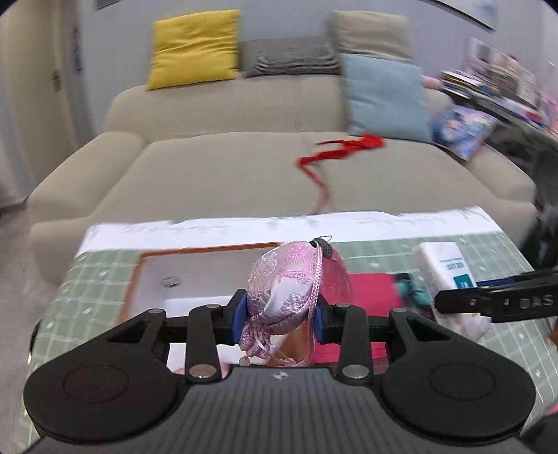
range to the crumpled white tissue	not found
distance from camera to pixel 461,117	94.9 cm
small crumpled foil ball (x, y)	not visible
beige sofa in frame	yes
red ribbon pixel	342,149
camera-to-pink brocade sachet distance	12.3 cm
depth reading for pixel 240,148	92.7 cm
